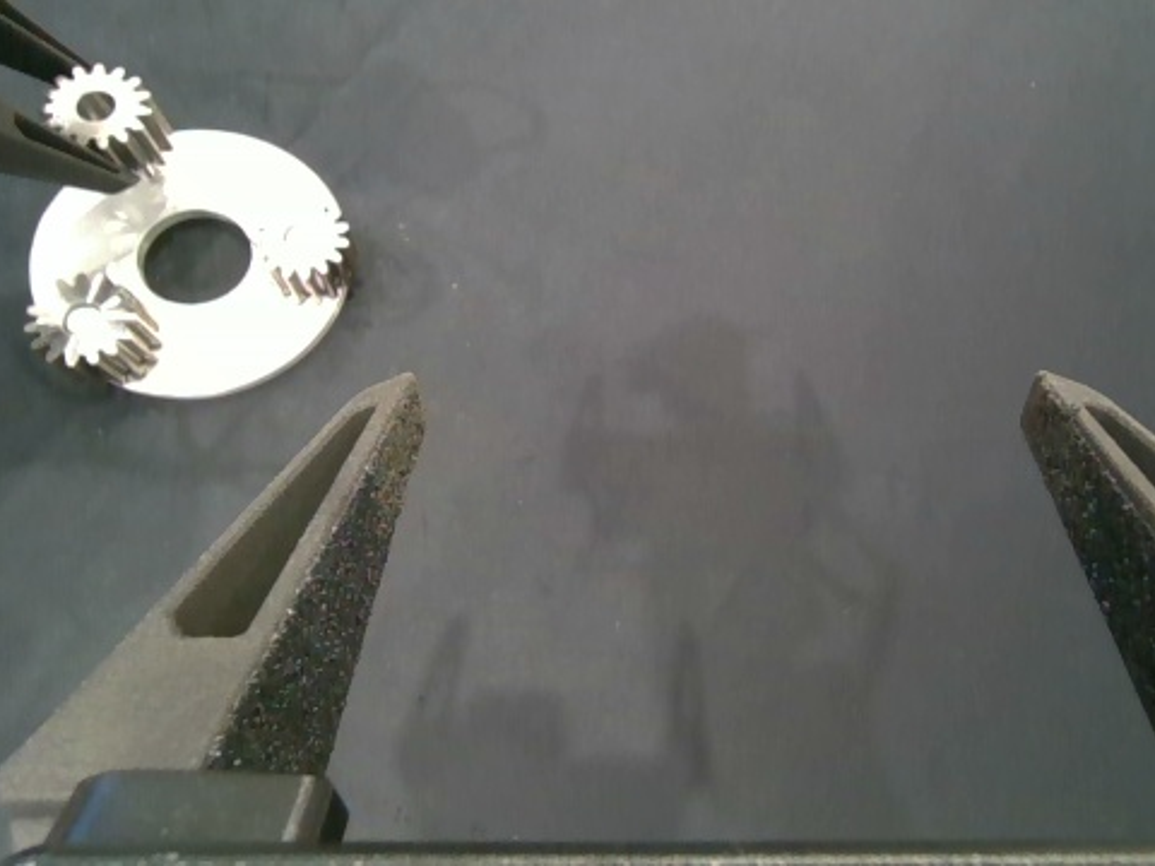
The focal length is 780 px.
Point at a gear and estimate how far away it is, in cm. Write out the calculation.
Position in the image: (102, 111)
Edges: (96, 147), (133, 77)
Size in pixels = √((133 - 96)² + (147 - 77)²) = 79 px
Physical size ≈ 3.4 cm
Depth = focal length · physical size / size in pixels = 780 · 3.4 / 79 = 33.6 cm
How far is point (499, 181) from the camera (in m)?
0.412
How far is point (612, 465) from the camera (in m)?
0.378
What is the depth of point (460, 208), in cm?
40.4
